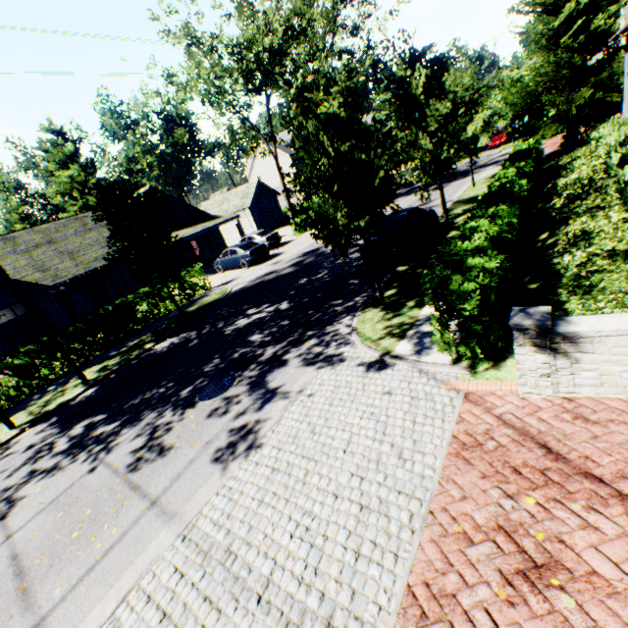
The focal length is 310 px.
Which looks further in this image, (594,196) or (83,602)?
(594,196)

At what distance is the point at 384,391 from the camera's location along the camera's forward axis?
6.02m

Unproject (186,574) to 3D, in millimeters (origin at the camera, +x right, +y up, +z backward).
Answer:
(-1682, -3448, -4156)

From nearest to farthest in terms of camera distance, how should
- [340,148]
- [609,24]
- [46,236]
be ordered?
[340,148]
[609,24]
[46,236]

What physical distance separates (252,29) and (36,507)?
963 inches

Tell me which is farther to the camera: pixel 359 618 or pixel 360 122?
pixel 360 122

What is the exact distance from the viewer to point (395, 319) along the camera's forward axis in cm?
825

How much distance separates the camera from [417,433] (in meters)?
4.96

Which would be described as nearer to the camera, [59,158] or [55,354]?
[55,354]

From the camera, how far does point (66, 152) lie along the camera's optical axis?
1940 inches

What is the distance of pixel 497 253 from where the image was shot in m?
6.34

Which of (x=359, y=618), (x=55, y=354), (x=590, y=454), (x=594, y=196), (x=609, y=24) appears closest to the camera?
(x=359, y=618)

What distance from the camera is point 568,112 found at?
16.4 m

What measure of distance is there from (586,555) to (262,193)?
38401 mm

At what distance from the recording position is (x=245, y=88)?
21.4m

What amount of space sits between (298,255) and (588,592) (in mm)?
18453

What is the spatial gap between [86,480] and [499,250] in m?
9.95

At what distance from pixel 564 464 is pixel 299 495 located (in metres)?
3.40

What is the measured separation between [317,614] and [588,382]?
14.3 feet

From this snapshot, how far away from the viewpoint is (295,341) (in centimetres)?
923

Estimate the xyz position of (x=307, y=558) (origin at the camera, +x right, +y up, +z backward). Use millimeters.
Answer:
(-78, -3000, -3848)

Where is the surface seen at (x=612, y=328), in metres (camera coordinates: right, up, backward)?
(3.52, -0.17, -3.70)

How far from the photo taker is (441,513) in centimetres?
381
